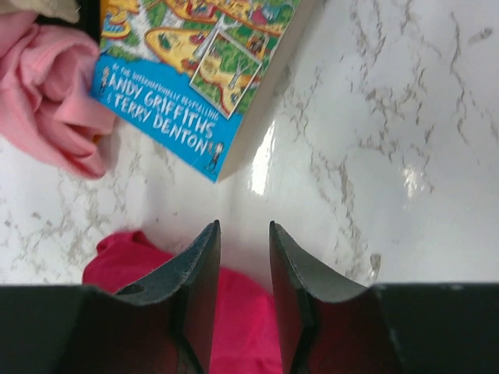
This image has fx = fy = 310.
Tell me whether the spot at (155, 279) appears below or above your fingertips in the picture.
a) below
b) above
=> a
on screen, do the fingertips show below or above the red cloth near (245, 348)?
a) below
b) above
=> b
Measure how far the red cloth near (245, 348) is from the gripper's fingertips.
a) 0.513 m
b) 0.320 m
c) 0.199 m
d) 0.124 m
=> d
